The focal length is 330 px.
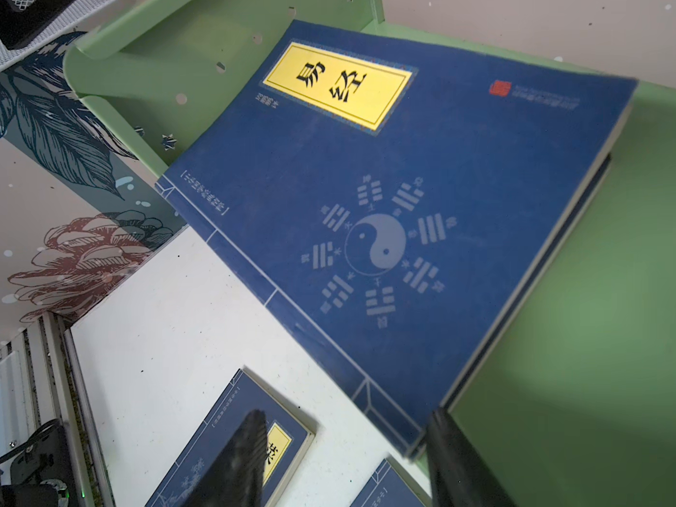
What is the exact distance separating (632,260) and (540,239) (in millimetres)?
50

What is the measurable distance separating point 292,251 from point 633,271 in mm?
128

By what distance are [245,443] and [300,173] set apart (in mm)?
108

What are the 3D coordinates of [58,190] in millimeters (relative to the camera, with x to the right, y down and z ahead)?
(-437, -94, 518)

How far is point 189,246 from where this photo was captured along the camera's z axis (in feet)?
1.919

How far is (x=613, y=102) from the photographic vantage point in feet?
0.323

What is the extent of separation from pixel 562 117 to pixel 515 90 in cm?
2.0

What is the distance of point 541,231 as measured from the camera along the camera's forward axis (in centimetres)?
9.9

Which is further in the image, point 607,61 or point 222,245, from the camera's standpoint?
point 607,61

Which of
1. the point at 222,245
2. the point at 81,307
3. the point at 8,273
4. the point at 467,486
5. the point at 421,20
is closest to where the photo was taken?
the point at 467,486

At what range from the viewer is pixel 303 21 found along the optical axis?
0.709 ft

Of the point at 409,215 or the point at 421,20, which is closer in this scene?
the point at 409,215

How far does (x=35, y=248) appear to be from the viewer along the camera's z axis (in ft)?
1.772

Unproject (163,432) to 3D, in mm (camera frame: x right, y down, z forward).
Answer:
(-223, 213, 434)

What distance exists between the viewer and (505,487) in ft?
0.322

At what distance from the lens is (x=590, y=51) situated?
0.358 metres

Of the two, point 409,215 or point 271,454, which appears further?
point 271,454

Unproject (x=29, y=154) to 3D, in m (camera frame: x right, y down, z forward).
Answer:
(-0.443, -0.134, 0.473)

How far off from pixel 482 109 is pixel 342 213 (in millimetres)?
66

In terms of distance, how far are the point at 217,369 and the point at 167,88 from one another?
36.4 cm

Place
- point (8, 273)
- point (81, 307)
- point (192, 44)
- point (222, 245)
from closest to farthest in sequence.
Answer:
point (222, 245), point (192, 44), point (8, 273), point (81, 307)

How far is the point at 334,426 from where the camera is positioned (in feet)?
1.240

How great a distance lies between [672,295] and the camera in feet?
0.354
